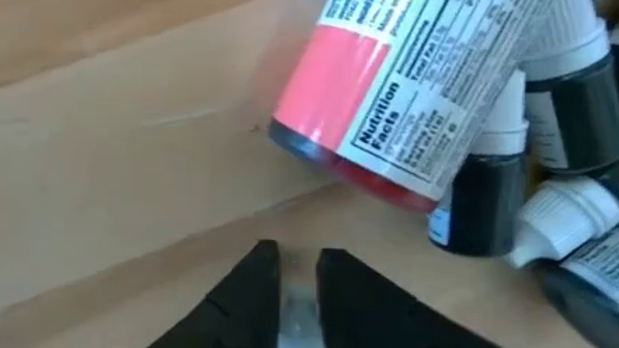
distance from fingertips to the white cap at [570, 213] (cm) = 6.3
